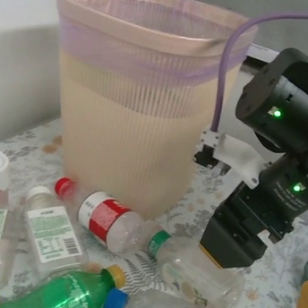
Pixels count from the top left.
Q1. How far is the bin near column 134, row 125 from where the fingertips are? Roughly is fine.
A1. The bin near column 134, row 125 lies roughly 0.38 m from the fingertips.

